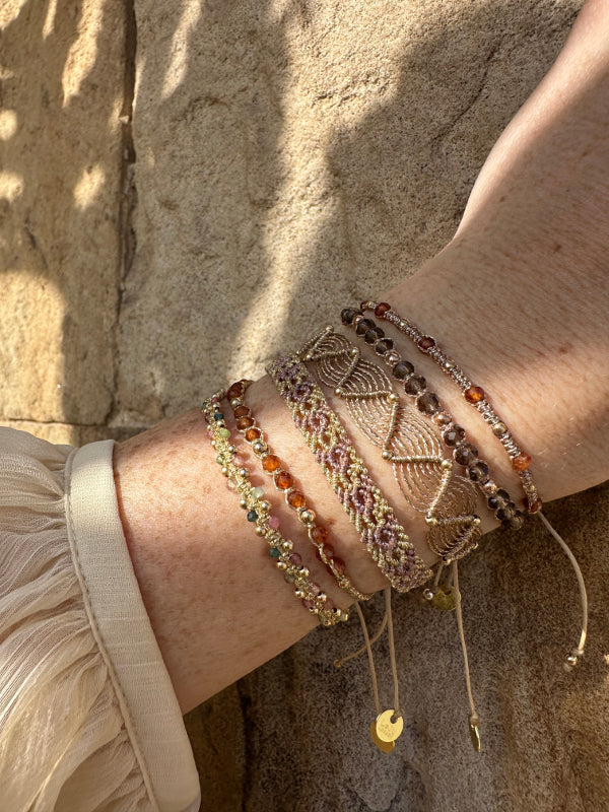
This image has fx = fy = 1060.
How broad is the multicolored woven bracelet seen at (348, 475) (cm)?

0.8 centimetres

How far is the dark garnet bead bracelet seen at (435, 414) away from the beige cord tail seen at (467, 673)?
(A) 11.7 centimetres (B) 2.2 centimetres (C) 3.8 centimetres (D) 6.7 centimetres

(D) 6.7 centimetres

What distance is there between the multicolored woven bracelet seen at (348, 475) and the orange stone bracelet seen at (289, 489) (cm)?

1.3 centimetres

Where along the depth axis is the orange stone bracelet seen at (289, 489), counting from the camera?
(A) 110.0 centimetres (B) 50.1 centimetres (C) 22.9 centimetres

(C) 22.9 centimetres

